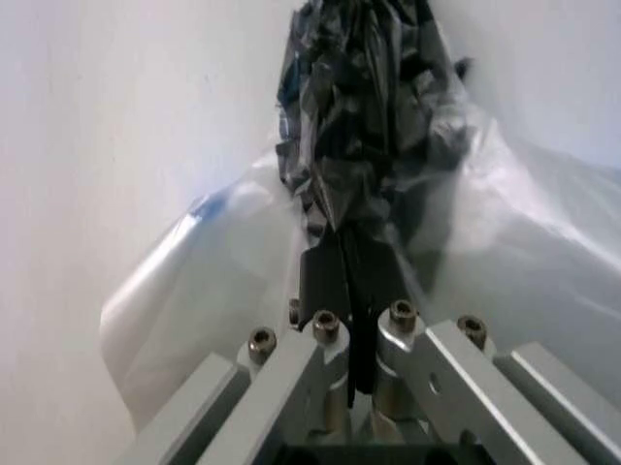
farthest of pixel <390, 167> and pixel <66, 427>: pixel <66, 427>
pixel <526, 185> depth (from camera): 4.6 inches
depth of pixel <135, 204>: 9.8 inches
